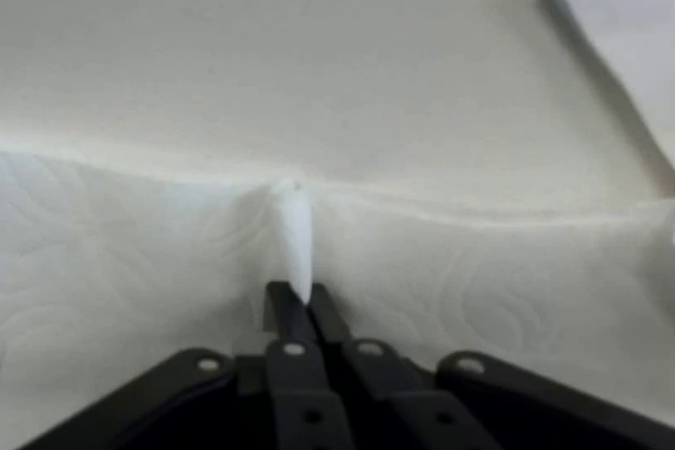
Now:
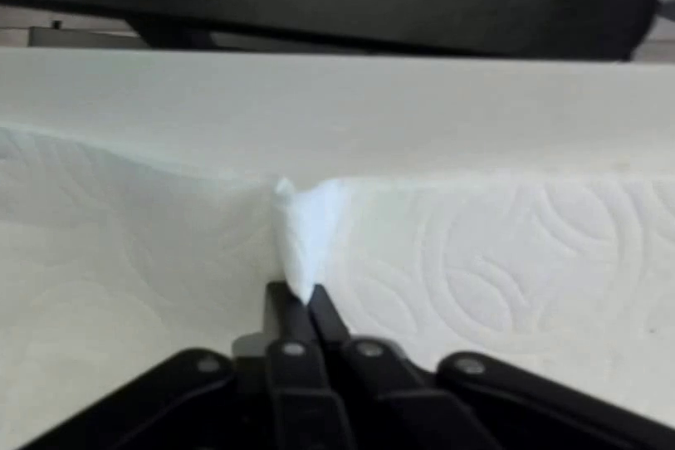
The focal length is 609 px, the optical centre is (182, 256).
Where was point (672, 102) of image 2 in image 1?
out of view
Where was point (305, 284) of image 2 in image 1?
moved
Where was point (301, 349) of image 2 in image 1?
on the gripper
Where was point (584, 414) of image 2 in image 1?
on the gripper
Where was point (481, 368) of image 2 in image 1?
on the gripper
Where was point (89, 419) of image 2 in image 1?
on the gripper
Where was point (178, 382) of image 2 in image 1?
on the gripper
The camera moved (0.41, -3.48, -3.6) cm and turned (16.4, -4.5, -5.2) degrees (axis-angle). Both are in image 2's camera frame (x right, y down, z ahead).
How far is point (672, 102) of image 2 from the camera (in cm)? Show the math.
In image 1: out of view, so can't triangulate
Depth by eye ≈ 16.6 cm
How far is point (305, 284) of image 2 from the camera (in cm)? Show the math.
In image 1: it moved, so can't triangulate
Depth by eye ≈ 15.9 cm
